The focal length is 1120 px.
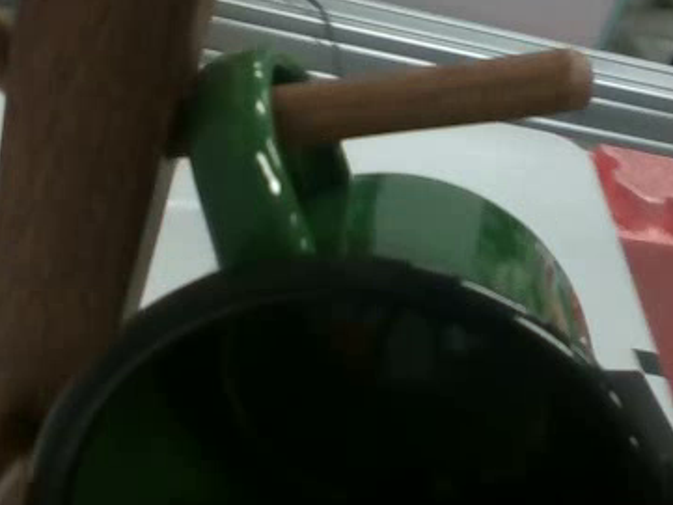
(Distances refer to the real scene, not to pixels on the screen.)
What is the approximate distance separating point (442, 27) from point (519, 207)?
30.4 centimetres

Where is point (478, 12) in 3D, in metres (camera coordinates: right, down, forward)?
(0.145, -0.247, 1.144)

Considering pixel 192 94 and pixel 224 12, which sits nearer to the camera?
pixel 192 94

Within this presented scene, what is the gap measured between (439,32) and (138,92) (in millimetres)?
788

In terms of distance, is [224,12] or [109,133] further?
[224,12]

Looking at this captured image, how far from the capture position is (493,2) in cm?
114.0

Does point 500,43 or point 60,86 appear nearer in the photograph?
point 60,86

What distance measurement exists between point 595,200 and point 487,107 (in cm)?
57.5

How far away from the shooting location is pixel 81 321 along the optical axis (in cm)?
18.8

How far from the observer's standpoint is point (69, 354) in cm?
19.3

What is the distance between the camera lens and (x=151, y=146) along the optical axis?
17.0 cm

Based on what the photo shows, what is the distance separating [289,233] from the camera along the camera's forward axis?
144 millimetres

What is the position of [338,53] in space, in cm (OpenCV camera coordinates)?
(0.1, -16.0, 90.1)

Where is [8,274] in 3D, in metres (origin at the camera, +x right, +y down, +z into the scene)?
(-0.053, 0.004, 0.186)

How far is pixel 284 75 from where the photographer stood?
0.566 ft

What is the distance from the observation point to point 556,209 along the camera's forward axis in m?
0.690

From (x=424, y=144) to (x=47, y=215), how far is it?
549 mm

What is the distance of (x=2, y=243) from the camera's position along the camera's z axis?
0.184m

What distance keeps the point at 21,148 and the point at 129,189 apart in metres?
0.017

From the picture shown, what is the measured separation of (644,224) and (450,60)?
1.146 ft

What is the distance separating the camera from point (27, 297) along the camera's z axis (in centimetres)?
18.7
